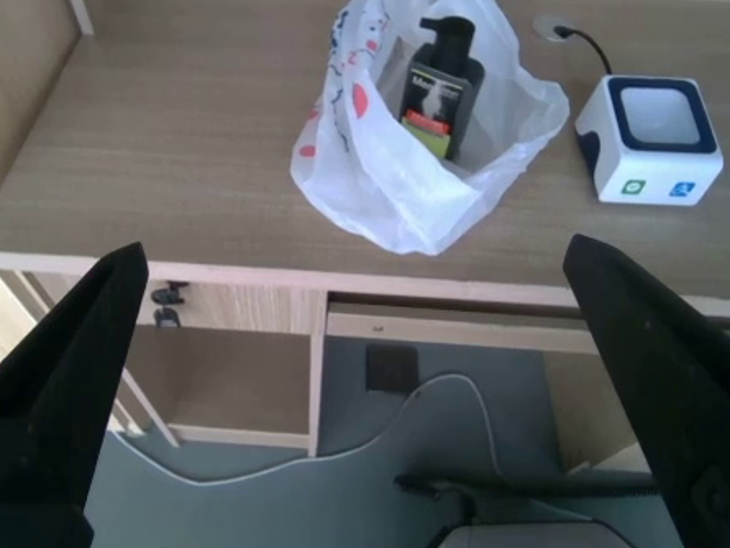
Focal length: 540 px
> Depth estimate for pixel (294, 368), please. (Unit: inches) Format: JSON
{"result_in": 41.2}
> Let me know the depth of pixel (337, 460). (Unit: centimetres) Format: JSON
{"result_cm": 107.0}
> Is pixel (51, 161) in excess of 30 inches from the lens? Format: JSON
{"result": false}
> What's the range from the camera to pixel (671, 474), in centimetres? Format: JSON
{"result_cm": 9.9}
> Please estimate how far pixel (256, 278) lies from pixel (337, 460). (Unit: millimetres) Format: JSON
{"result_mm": 707}
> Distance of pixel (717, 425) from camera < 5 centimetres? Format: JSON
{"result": false}
